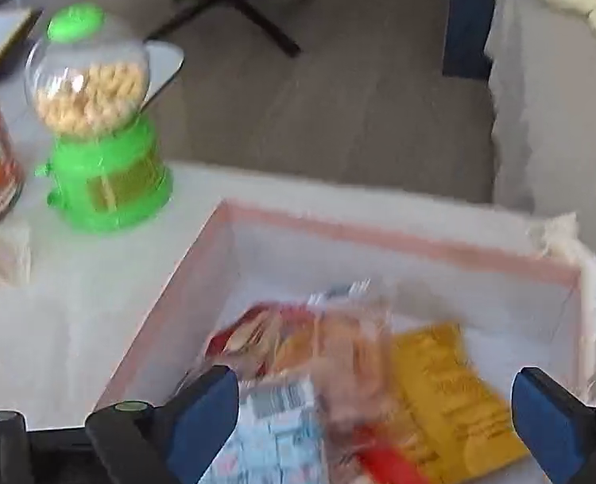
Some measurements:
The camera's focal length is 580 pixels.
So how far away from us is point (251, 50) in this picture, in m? 1.754
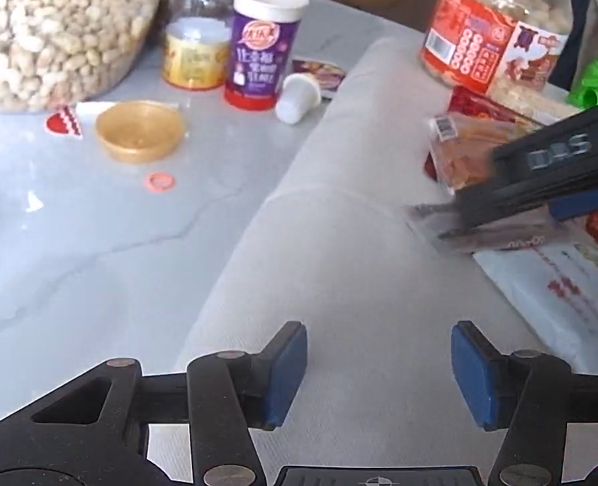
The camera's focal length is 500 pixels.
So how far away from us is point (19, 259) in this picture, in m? 0.322
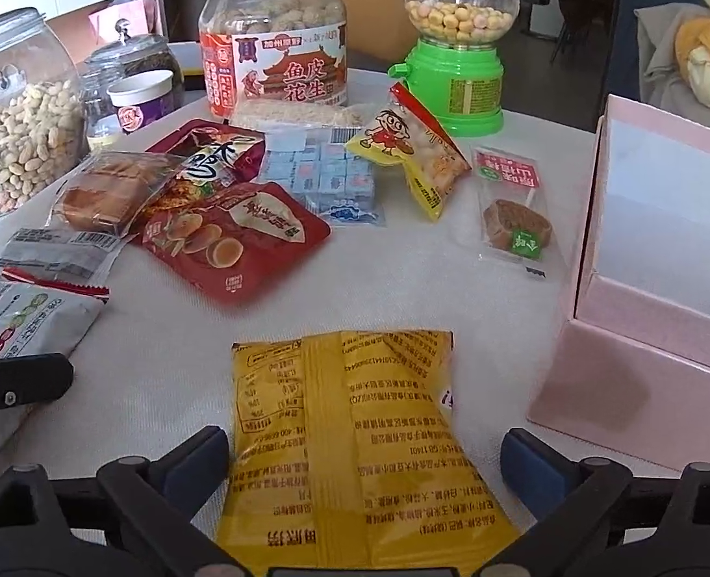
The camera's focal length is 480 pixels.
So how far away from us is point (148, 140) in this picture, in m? 0.350
